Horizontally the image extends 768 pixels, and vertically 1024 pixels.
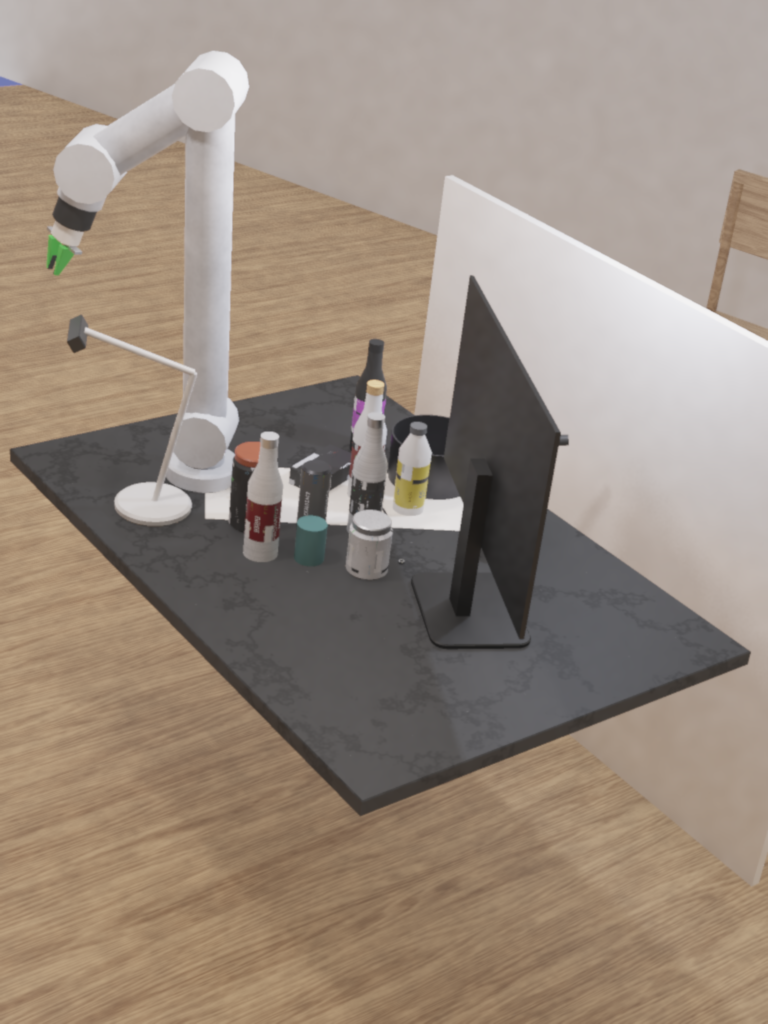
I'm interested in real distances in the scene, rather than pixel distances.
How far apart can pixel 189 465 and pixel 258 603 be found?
395 millimetres

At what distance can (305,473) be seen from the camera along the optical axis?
2.89 meters

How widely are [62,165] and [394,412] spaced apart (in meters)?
0.93

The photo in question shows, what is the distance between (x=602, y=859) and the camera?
10.505 ft

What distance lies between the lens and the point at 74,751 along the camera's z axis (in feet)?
10.87

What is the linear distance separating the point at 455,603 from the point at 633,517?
1.969 ft

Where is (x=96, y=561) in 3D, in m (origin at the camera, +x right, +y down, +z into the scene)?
(-0.681, 0.117, 3.928)

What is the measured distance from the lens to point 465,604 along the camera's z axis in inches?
108.52

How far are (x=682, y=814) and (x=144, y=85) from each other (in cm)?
441.9

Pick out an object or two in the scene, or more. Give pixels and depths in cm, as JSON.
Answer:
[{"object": "bottle", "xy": [412, 472], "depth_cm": 301.3}, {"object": "cylinder", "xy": [310, 541], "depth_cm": 284.5}]

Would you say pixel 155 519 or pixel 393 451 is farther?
pixel 393 451

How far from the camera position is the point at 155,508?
2950 mm

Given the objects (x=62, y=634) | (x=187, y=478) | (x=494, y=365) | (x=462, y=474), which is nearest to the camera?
(x=494, y=365)

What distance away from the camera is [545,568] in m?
2.95

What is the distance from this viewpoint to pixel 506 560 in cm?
256.0

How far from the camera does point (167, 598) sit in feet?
8.98

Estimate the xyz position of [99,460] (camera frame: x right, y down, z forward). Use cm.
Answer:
(-53.5, -9.7, 311.6)

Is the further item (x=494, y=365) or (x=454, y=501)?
(x=454, y=501)
